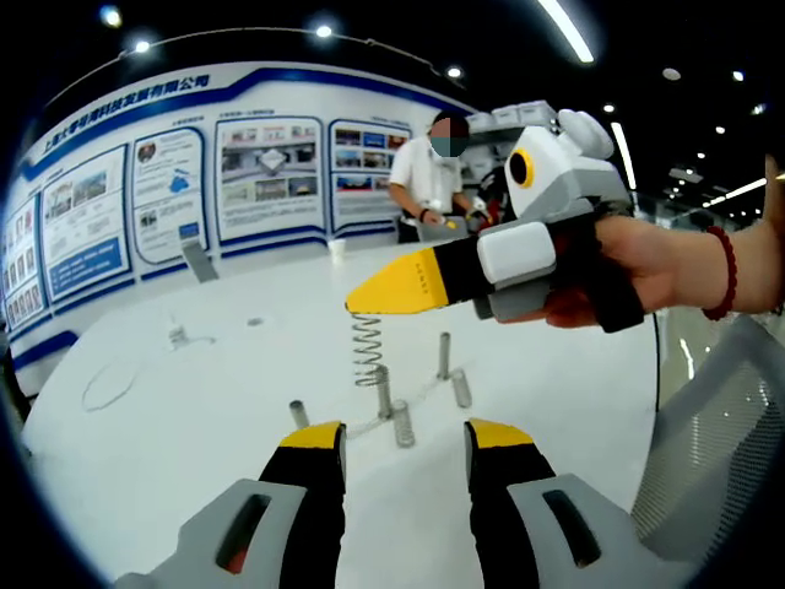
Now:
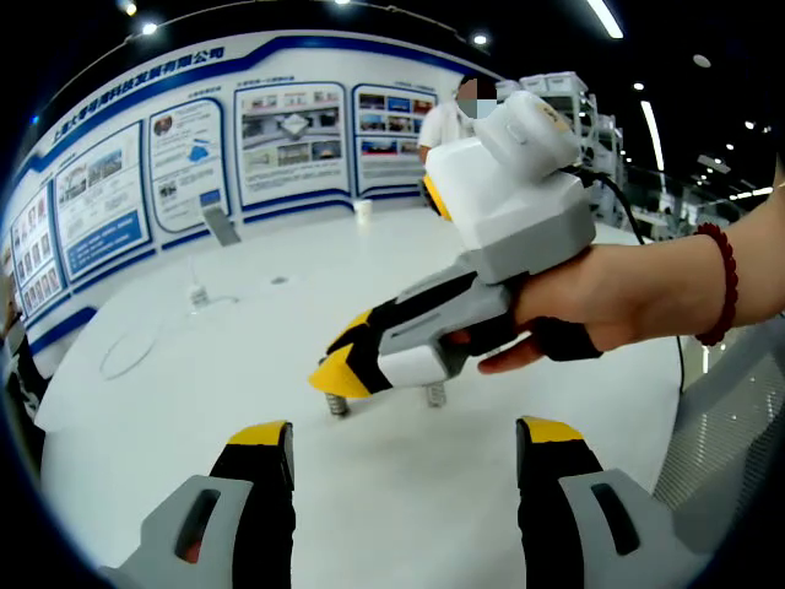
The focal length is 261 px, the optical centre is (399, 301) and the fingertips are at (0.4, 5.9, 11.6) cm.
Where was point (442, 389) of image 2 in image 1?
[410, 430]
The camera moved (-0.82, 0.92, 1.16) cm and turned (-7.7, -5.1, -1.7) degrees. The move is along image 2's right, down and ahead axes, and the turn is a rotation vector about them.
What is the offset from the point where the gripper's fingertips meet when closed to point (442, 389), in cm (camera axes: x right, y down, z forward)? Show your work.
Match in image 1: (410, 430)
Lens distortion: too large to triangulate
Depth by eye ≈ 21.7 cm
Right of the camera ≈ 3.7 cm
Down from the camera ≈ 7.8 cm
From the fingertips = (right, down, depth) - fingertips = (3.7, 7.8, 21.7) - (0.4, 5.9, 11.6) = (3.3, 1.9, 10.1) cm
If I closed now, would that point be between the fingertips? no
